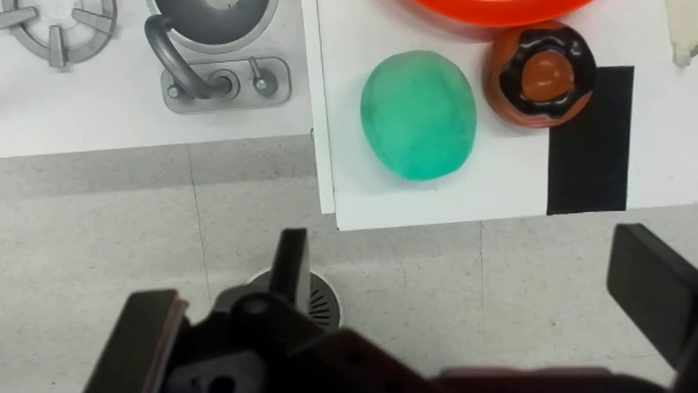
Quick check: how far is the pee plush toy located at (x=418, y=114) from the white cabinet located at (x=514, y=180) (centimeters)? Reply in plain English.
Straight-line distance, the pee plush toy to the white cabinet: 9.7cm.
How much jaw opening does the pee plush toy require (centimeters)? Answer in a sentence.
The real-world width of the pee plush toy is close to 6.0cm.
how far away is the white cabinet from the camera in this shot
In centimeters, please. Tell me briefly.
Measured from the camera, the white cabinet is 34.3cm away.
